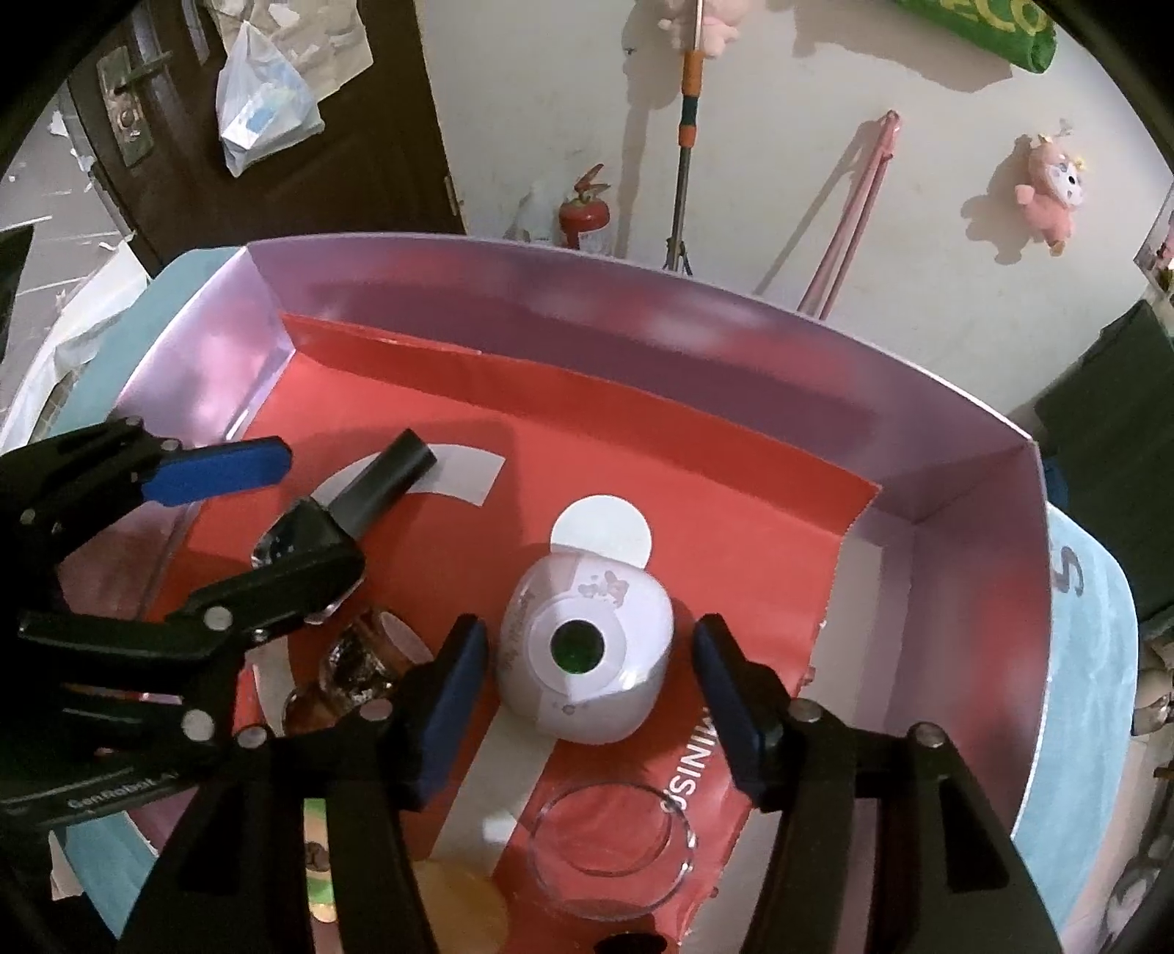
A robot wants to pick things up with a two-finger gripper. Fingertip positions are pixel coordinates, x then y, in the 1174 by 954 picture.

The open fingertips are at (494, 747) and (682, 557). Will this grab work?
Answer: Yes

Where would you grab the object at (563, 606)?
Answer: [[475, 624], [700, 675]]

